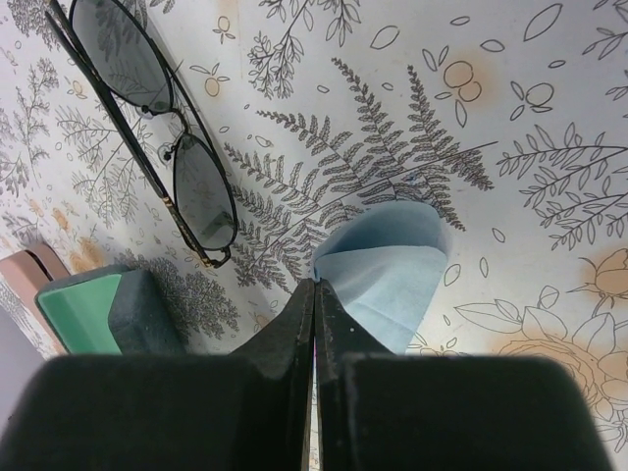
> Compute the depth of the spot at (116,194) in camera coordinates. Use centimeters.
25.7 cm.
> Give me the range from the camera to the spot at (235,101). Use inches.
6.6 in.
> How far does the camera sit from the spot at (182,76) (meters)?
0.177 m.
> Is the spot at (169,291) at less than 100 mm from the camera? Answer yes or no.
No.
